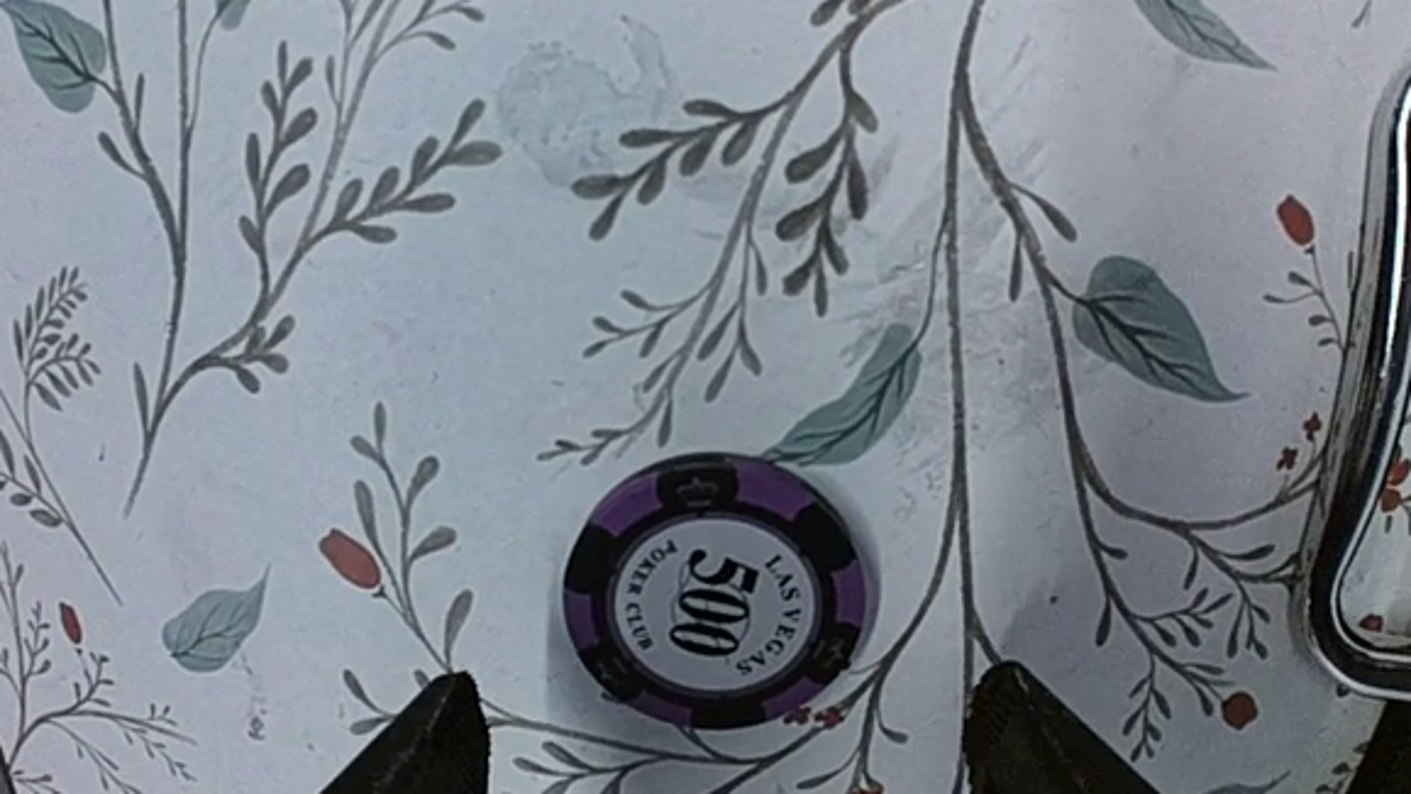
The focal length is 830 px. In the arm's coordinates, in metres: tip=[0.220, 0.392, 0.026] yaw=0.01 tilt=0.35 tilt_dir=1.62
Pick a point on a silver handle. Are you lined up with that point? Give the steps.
Silver handle: at (1365, 450)
Going straight down, the gripper lands at: (728, 670)
Offset right in the image ~ 0.095 m
Offset up in the image ~ 0.026 m
Image right, in the arm's axes = (cos(yaw), sin(yaw)) = (cos(0.01), sin(0.01)) = (1.000, 0.010)
Image up, in the arm's axes = (-sin(yaw), cos(yaw)) = (-0.010, 1.000)
Move = offset right * image right + offset up * image up = 0.095 * (1.000, 0.010) + 0.026 * (-0.010, 1.000) = (0.095, 0.027) m
Goal = tip + move = (0.220, 0.392) + (0.095, 0.027) = (0.315, 0.419) m
Length of the move = sqrt(0.095**2 + 0.027**2) = 0.099 m
Lined up (within 0.02 m)? 0.099 >= 0.02, so no
